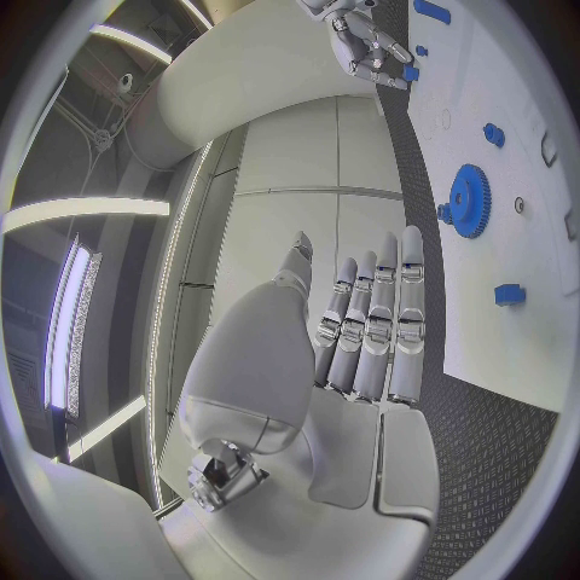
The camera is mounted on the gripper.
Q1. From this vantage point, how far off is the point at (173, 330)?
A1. approximately 125.9 centimeters

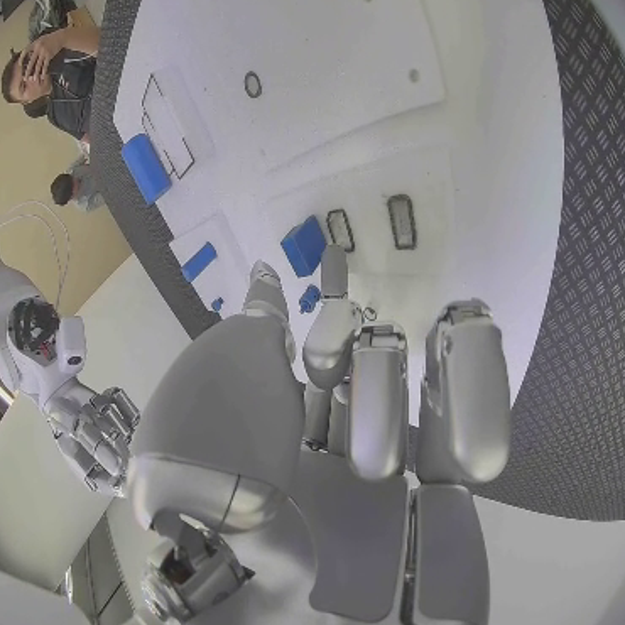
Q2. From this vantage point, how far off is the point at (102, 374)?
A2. approximately 88.2 centimeters

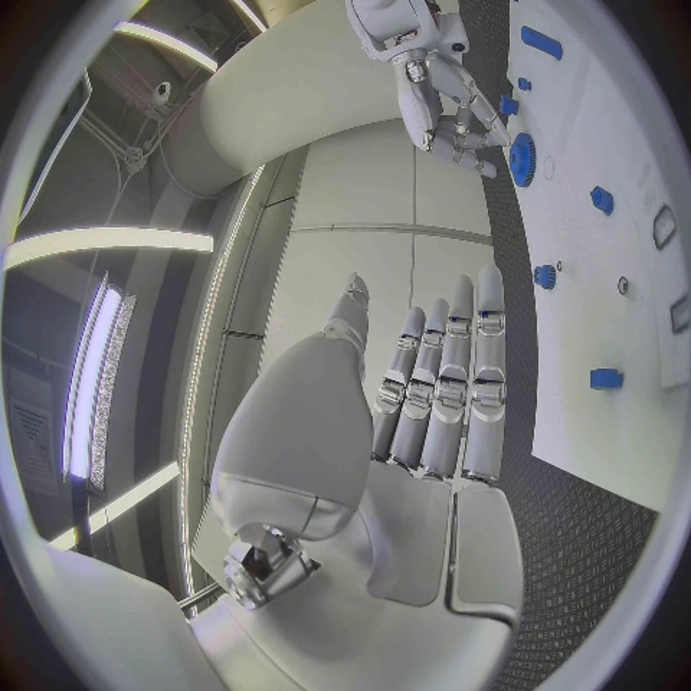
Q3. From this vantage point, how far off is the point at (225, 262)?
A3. approximately 118.4 centimeters

